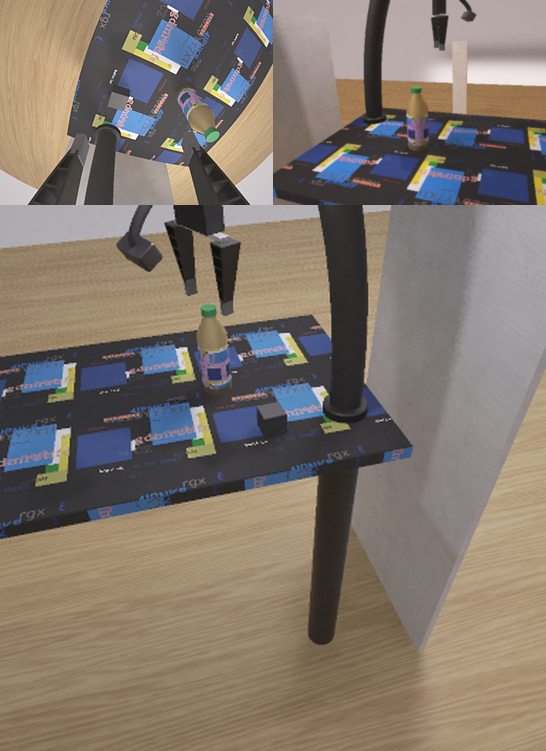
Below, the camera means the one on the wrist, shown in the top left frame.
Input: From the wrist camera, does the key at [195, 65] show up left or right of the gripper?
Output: right
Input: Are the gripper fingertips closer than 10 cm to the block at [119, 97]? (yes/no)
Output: no
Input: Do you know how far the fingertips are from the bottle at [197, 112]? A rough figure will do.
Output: 21 cm
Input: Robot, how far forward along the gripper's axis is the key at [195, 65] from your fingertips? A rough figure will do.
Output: 26 cm
